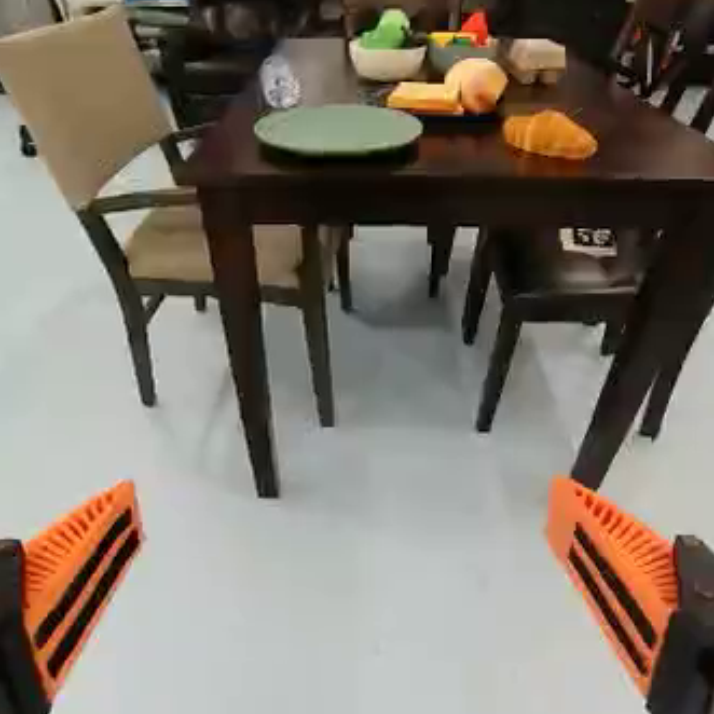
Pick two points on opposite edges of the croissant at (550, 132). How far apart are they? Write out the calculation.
Physical size ≈ 12.2 cm
Edges: (503, 127), (593, 138)
Size in the image = sqrt((593 - 503)^2 + (138 - 127)^2) = 91 px
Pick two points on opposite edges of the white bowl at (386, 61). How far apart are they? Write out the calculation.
Physical size ≈ 13.8 cm
Edges: (353, 59), (421, 65)
Size in the image = sqrt((421 - 353)^2 + (65 - 59)^2) = 68 px
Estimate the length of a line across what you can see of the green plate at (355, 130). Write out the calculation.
Physical size ≈ 24.2 cm
Edges: (255, 130), (421, 130)
Size in the image = 421 - 255 = 166 px
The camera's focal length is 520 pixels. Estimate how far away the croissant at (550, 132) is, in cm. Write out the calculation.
Depth = focal length * physical size / size in the image = 520 * 12.2 / 91 = 69.7 cm
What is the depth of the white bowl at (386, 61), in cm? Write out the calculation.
Depth = focal length * physical size / size in the image = 520 * 13.8 / 68 = 105.5 cm
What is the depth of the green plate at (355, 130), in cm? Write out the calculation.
Depth = focal length * physical size / size in the image = 520 * 24.2 / 166 = 75.8 cm
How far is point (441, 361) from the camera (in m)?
1.428
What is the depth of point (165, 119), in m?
1.247
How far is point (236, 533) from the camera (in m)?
1.028
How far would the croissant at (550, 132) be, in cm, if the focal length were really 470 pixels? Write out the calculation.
Depth = focal length * physical size / size in the image = 470 * 12.2 / 91 = 63.0 cm
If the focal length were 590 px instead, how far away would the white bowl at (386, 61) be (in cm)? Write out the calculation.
Depth = focal length * physical size / size in the image = 590 * 13.8 / 68 = 119.7 cm
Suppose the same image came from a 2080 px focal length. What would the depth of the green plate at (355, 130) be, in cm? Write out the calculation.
Depth = focal length * physical size / size in the image = 2080 * 24.2 / 166 = 303.2 cm
